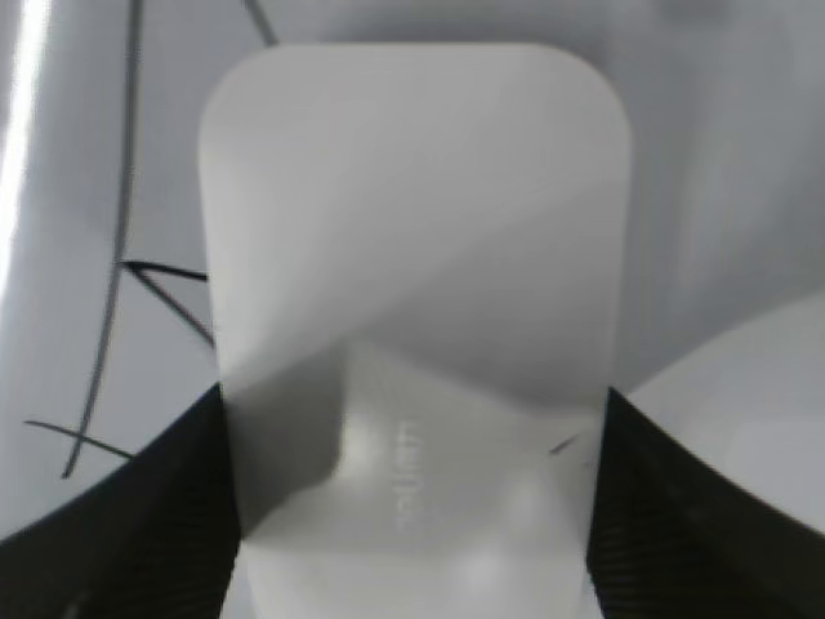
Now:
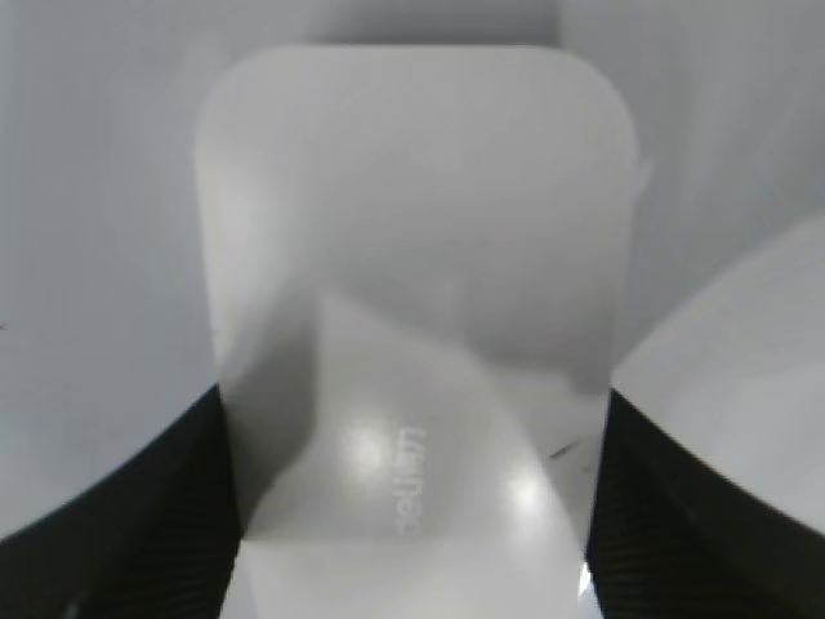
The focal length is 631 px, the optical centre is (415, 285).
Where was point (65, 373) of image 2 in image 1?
out of view
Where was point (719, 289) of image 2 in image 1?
out of view
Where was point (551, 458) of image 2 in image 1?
moved
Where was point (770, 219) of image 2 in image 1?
out of view
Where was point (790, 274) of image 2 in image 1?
out of view
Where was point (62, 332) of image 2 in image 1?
out of view
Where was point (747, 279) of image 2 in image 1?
out of view
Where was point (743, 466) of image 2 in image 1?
out of view
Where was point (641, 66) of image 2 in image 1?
out of view
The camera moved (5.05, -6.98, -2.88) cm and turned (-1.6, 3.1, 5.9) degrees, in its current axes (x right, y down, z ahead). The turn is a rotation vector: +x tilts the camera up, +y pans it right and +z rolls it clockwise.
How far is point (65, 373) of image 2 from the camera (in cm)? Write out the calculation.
Match in image 1: out of view, so can't triangulate
Depth by eye: about 12.5 cm
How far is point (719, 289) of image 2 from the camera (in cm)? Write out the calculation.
Match in image 1: out of view, so can't triangulate
Depth by eye: about 11.7 cm
